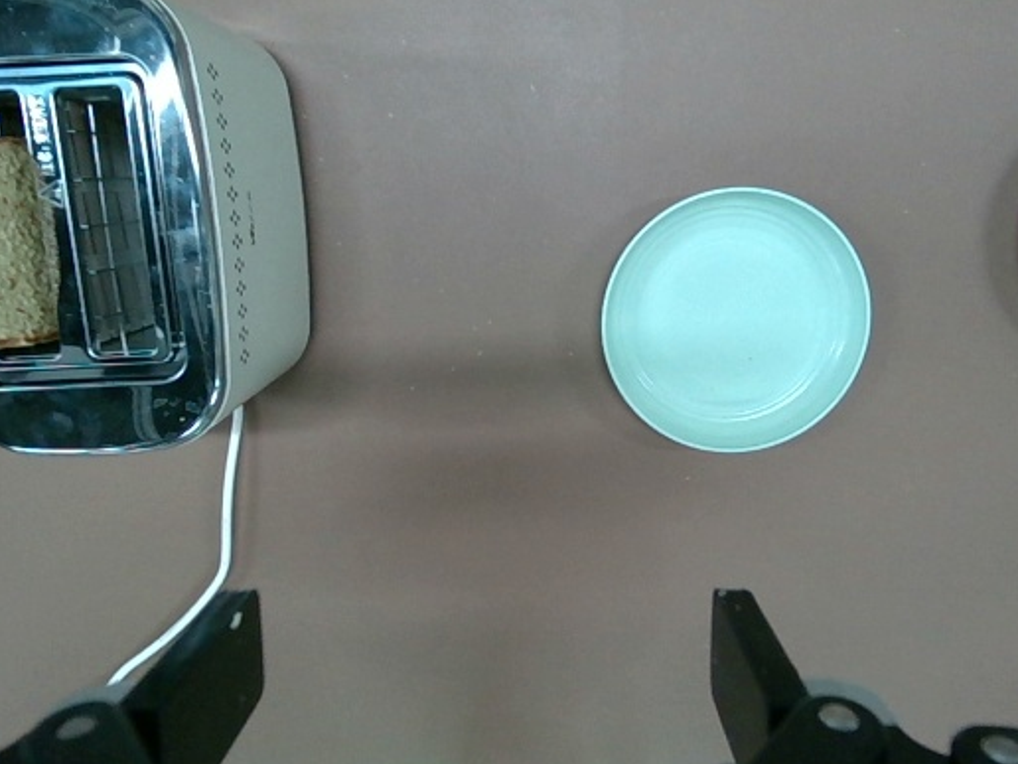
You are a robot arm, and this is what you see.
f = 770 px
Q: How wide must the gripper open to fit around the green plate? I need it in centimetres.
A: 19.8 centimeters.
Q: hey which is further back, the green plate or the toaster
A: The green plate.
